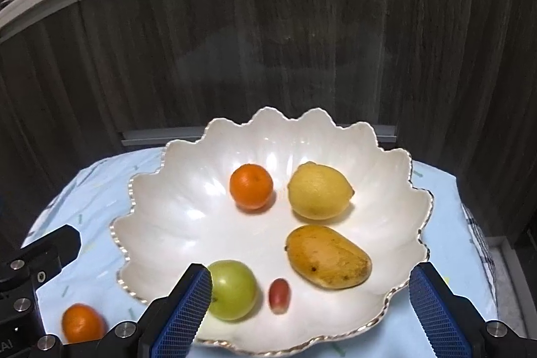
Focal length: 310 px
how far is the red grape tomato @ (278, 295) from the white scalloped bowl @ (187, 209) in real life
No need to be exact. ~0.15 m
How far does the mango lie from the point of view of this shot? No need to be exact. ~0.24 m
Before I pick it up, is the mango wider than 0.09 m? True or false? False
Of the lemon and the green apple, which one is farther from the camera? The lemon
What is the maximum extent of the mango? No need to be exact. ~0.07 m
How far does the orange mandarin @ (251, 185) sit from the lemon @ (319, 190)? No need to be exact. ~0.07 m
